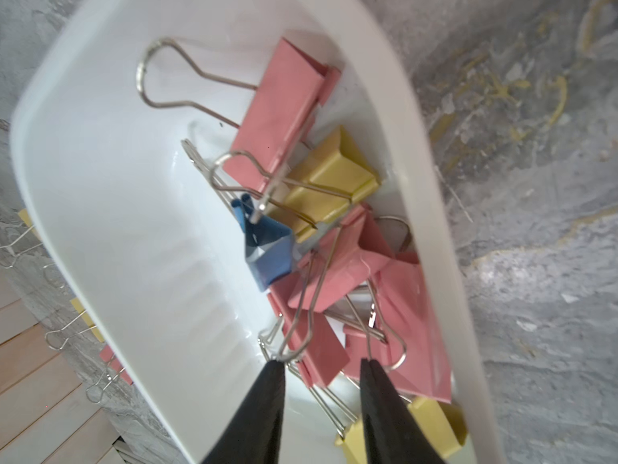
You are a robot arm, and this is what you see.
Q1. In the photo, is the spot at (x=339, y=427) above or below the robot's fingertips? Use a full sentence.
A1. The spot at (x=339, y=427) appears below the robot's fingertips in the photo.

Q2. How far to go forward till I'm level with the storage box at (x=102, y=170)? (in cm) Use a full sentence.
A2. The storage box at (x=102, y=170) lies ahead of the gripper tips, along the gripper axis, by 5.3 centimetres.

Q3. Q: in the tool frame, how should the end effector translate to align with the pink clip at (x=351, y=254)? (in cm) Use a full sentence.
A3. Centering the claw on the pink clip at (x=351, y=254) means moving it 1.0 centimetres to the right and 2.8 centimetres up.

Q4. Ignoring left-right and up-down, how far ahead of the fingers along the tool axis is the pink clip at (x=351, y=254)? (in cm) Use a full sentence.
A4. The axial distance from the jaws to the pink clip at (x=351, y=254) is 2.9 centimetres.

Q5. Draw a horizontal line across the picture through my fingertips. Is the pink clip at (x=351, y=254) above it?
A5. Yes.

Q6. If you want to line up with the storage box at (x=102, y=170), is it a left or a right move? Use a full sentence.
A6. To bring the tool in line with the storage box at (x=102, y=170), nudge it left.

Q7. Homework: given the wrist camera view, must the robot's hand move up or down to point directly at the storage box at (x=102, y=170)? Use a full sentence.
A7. In the camera picture, the vertical way to aim at the storage box at (x=102, y=170) is up.

